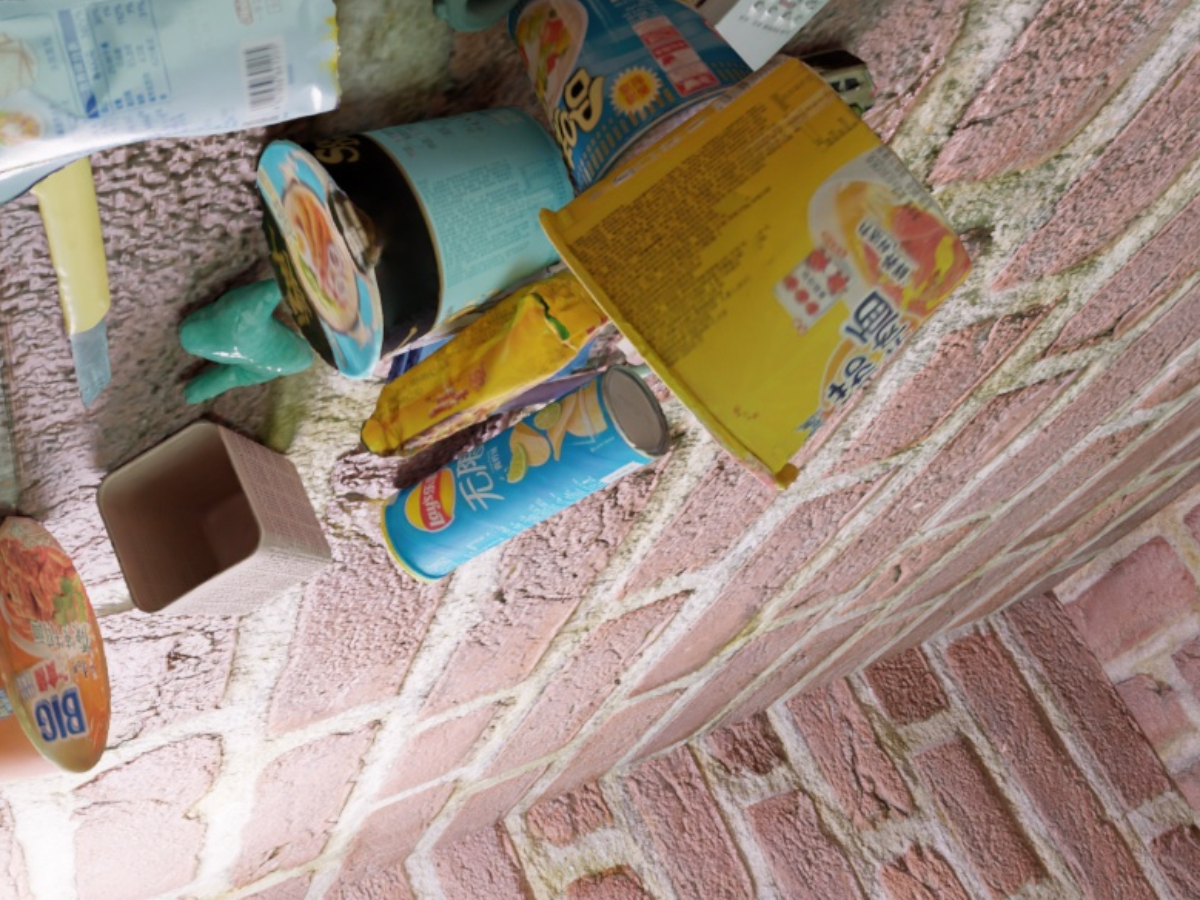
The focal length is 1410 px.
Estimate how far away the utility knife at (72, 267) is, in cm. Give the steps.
Opposite edges: (59, 169), (108, 382)
Real size across the line of sight ≈ 9.8 cm
Size in pixels = √((108 − 59)² + (382 − 169)²) = 219 px
Distance = focal length × real size / size in pixels = 1410 × 9.8 / 219 = 63.1 cm
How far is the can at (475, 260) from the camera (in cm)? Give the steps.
Opposite edges: (434, 172), (434, 345)
Real size across the line of sight ≈ 9.1 cm
Size in pixels = 345 − 172 = 173 px
Distance = focal length × real size / size in pixels = 1410 × 9.1 / 173 = 74.2 cm
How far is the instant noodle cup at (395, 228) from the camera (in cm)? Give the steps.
Opposite edges: (267, 242), (574, 190)
Real size across the line of sight ≈ 14.3 cm
Size in pixels = √((574 − 267)² + (242 − 190)²) = 311 px
Distance = focal length × real size / size in pixels = 1410 × 14.3 / 311 = 64.8 cm
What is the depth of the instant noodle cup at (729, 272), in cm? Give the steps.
Opposite edges: (543, 213), (788, 486)
Real size across the line of sight ≈ 13.8 cm
Size in pixels = √((788 − 543)² + (486 − 213)²) = 367 px
Distance = focal length × real size / size in pixels = 1410 × 13.8 / 367 = 53.0 cm
